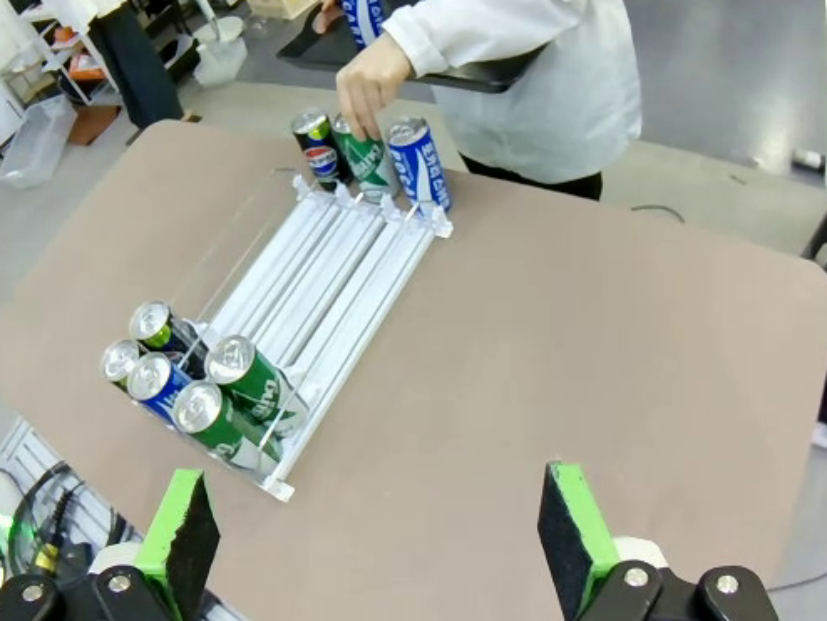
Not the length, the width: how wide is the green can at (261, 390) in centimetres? Approximately 5.1 cm
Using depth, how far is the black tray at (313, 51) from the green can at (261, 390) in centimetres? Approximately 52.5 cm
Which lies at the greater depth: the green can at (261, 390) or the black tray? The black tray
